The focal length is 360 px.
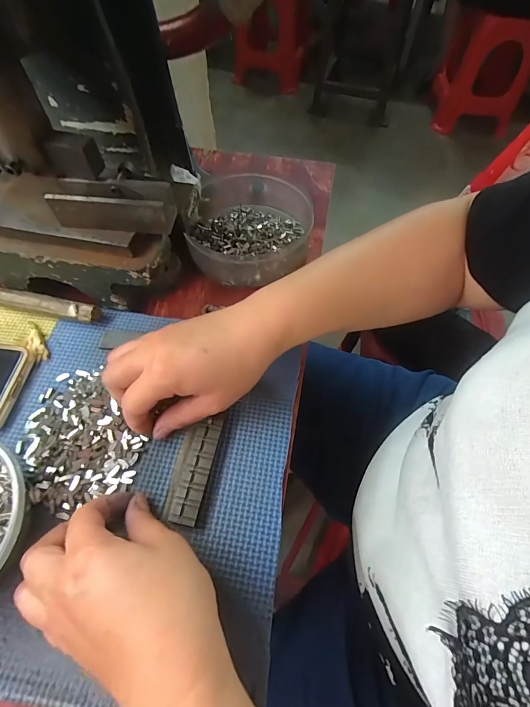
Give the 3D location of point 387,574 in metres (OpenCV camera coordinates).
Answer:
(0.091, 0.163, 0.266)

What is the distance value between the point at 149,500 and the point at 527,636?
22.6cm

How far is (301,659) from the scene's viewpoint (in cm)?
35.3

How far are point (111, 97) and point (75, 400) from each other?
266mm

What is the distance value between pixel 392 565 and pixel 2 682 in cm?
25.6

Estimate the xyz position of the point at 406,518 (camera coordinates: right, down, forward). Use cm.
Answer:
(11.0, 12.7, 27.7)

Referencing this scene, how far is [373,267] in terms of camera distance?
0.299 metres

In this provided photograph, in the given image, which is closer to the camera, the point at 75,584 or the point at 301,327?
the point at 75,584

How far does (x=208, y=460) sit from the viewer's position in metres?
0.271

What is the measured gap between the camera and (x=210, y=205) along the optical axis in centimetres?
43.0

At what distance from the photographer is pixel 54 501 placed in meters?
0.265

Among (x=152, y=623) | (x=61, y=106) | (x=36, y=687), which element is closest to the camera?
(x=152, y=623)

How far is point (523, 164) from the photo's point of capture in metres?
0.829

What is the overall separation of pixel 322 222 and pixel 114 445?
0.331 metres

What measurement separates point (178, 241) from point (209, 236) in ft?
0.138

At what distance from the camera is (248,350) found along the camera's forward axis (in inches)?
9.91

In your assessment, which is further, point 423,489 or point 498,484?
point 423,489

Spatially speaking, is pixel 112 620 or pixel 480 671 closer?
pixel 480 671

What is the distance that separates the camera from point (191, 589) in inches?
7.65

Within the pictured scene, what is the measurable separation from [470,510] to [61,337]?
34.6 centimetres

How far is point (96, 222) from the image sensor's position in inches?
11.36

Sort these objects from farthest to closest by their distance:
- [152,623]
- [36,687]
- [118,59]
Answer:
[118,59], [36,687], [152,623]

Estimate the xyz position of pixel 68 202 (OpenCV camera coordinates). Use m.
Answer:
(-0.149, -0.115, 0.276)
